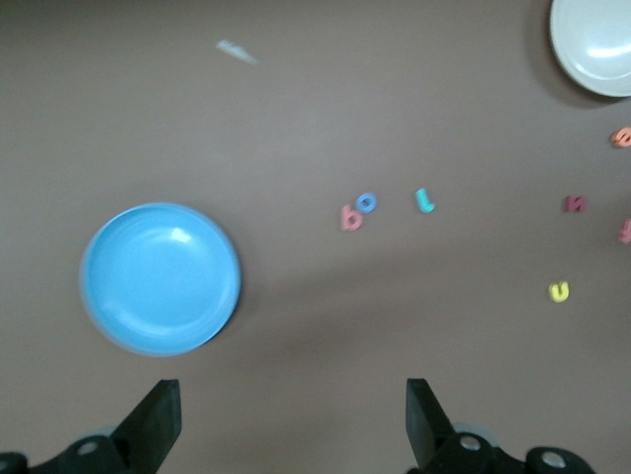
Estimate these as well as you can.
**Estimate how far from the lens the spot at (437, 113) is.**
around 520 mm

**How far back from the lens is the spot at (77, 57)?**
around 493 mm

**Tell me the distance between the spot at (271, 280) and the spot at (437, 113).**
around 321 mm

**How far does the spot at (378, 84) sit from the spot at (325, 108)?**
around 77 mm

